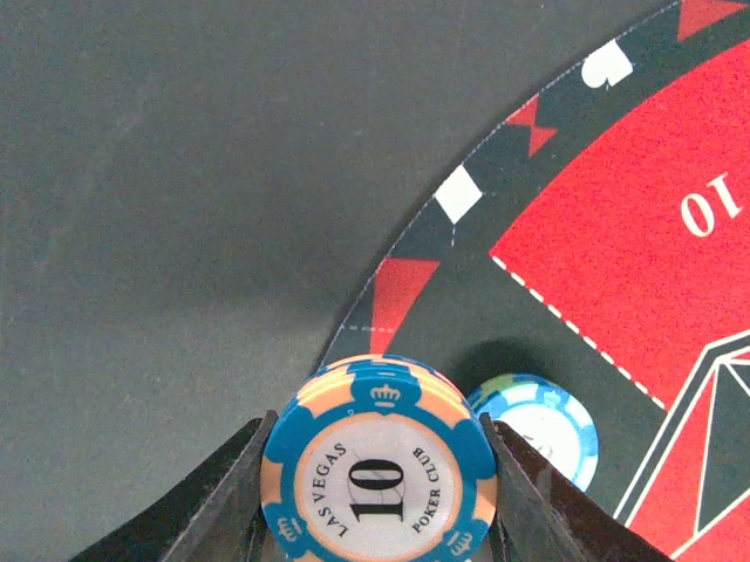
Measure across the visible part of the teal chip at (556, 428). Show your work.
True span ~ 3.6 cm
Edges: (489, 380), (598, 458)
Span in the image = sqrt((598 - 489)**2 + (458 - 380)**2) = 134 px
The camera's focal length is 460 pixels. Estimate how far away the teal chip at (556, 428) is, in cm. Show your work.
Depth = focal length * true span / span in the image = 460 * 3.6 / 134 = 12.4 cm
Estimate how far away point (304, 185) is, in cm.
13.2
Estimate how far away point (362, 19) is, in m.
0.129
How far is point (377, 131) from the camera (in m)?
0.132
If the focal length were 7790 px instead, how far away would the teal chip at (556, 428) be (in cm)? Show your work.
Depth = focal length * true span / span in the image = 7790 * 3.6 / 134 = 209.3 cm
